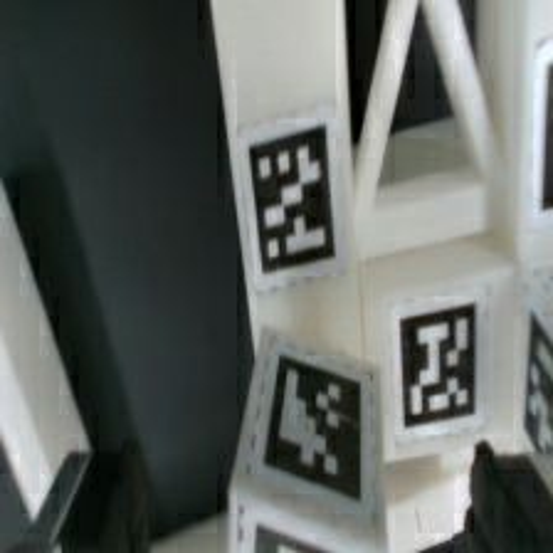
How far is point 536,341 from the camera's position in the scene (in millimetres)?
98

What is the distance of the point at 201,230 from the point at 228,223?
15 millimetres

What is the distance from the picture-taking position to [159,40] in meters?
0.187

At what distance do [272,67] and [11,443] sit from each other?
0.201m

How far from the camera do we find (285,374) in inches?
3.72

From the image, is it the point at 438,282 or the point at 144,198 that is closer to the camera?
the point at 438,282

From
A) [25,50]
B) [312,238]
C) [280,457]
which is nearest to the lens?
[280,457]

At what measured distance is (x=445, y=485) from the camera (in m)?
0.201

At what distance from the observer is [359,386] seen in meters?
0.095

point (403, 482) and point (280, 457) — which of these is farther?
point (403, 482)

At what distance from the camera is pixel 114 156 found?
0.658 ft

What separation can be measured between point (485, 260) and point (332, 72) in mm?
51

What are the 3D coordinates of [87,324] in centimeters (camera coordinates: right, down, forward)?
(-11.0, 1.7, 22.3)

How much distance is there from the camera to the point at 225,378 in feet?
0.738

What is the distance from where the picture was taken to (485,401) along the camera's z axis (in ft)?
0.364

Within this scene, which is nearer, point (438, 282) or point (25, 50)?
point (438, 282)

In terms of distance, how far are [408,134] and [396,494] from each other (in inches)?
4.15

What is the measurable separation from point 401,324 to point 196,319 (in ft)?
0.447

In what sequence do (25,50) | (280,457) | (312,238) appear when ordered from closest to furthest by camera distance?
(280,457) → (312,238) → (25,50)

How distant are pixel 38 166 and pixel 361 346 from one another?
182 millimetres

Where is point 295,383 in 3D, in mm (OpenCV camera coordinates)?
(3, 15, 93)

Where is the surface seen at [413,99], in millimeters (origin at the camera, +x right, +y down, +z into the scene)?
(64, -47, 188)

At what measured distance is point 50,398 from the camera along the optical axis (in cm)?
22.3
